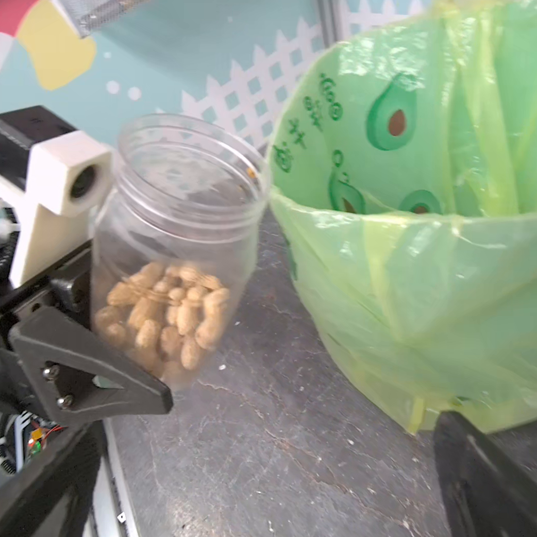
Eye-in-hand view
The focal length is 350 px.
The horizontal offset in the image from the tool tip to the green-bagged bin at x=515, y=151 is 21.6 cm right.
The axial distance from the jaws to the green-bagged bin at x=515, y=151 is 23.7 cm.
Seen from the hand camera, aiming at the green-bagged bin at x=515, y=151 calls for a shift up.
